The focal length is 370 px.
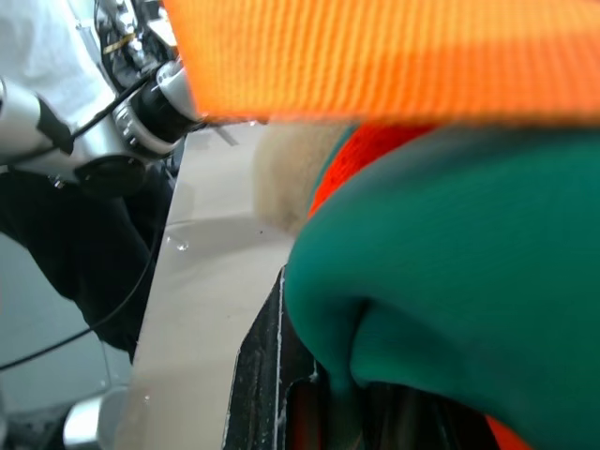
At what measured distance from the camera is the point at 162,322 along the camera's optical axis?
348 millimetres

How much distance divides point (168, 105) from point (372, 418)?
1.035 feet

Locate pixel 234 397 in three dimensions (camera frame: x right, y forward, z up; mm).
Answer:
(-10, 61, -29)

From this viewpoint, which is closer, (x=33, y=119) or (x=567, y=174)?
(x=567, y=174)

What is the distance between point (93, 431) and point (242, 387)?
12.76 inches

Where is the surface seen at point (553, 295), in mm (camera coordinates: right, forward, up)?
(34, 48, -9)

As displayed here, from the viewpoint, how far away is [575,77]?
1.62 inches

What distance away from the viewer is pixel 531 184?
0.044 metres

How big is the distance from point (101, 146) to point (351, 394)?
1.121 feet

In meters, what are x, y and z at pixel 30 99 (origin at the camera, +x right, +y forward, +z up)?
(-0.205, 0.283, 0.097)

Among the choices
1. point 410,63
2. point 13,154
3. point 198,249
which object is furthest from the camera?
point 198,249

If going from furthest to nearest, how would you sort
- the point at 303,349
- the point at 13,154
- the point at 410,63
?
the point at 13,154 → the point at 303,349 → the point at 410,63

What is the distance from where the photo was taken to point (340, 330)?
61 mm

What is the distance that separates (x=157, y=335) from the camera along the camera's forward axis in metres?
0.338

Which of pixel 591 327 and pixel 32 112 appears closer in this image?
pixel 591 327

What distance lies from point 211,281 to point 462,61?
0.359 metres

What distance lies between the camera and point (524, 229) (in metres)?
0.045

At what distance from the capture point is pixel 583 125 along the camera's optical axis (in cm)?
4.2

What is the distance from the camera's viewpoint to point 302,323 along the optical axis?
6.0 cm

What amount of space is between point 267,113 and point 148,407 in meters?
0.321

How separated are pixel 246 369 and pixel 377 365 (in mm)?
22

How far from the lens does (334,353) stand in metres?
0.062
